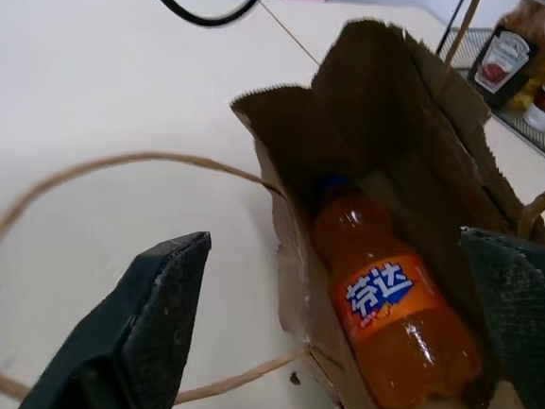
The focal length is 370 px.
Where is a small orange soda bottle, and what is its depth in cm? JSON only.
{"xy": [393, 309], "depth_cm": 19.0}
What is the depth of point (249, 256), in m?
0.258
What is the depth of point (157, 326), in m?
0.068
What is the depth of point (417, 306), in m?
0.189
